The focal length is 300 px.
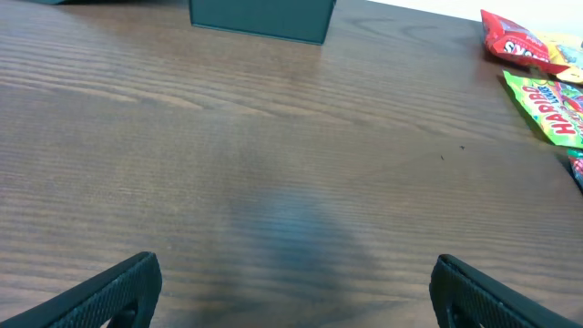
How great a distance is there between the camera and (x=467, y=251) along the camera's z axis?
0.253 m

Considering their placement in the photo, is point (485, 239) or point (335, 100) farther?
point (335, 100)

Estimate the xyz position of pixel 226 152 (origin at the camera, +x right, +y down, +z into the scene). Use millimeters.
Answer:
(-61, -10, 269)

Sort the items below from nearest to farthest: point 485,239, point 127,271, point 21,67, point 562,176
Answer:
point 127,271 < point 485,239 < point 21,67 < point 562,176

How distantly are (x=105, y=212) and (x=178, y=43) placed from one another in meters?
0.234

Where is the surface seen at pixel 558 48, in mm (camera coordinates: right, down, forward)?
(463, -201, 511)

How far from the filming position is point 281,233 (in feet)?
0.758

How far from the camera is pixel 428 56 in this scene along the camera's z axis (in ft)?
1.515

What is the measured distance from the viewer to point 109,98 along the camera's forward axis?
0.284 meters

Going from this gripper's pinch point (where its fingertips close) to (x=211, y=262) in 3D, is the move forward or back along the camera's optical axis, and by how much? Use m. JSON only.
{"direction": "forward", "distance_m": 0.112}

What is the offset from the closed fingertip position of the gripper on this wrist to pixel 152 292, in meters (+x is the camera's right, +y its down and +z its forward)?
(-0.043, 0.007, -0.003)

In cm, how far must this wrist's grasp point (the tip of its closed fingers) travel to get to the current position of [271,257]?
12.8

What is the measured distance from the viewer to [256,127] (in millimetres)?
296

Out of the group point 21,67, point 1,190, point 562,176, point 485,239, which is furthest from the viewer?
point 562,176

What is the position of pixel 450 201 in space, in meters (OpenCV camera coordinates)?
(0.151, 0.036, 0.284)

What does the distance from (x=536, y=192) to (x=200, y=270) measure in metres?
0.346

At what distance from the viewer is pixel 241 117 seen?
0.301 m

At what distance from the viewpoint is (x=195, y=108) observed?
0.972 feet

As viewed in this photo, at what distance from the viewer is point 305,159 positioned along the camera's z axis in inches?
11.09

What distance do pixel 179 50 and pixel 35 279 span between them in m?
0.269

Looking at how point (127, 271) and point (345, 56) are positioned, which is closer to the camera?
point (127, 271)

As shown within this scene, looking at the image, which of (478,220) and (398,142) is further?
(398,142)

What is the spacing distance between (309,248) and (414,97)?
0.854 feet

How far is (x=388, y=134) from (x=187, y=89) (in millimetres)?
223

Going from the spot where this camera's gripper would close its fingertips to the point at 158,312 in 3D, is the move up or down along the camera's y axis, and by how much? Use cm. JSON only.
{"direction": "down", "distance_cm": 5.9}

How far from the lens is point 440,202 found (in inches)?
11.05

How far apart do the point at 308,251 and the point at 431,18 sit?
1.781 ft
